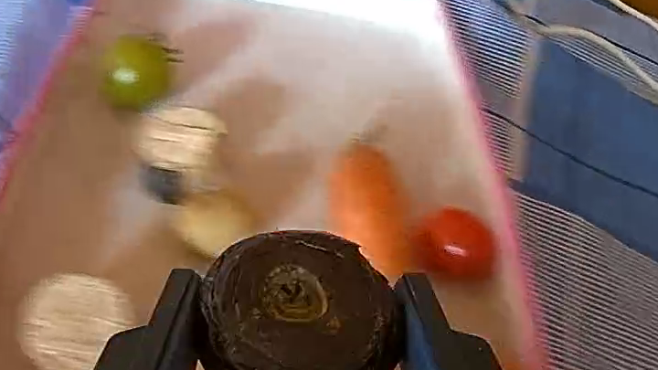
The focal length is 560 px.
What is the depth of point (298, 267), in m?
0.109
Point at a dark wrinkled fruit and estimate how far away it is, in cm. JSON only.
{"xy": [298, 319], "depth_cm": 10.1}
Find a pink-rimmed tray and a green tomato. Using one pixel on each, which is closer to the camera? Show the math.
Pink-rimmed tray: pixel (308, 55), depth: about 29.8 cm
Green tomato: pixel (135, 63), depth: about 23.1 cm
Compare the depths: 23.1 < 29.8
Answer: green tomato
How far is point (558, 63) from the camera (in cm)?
33.1
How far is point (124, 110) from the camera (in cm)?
24.3
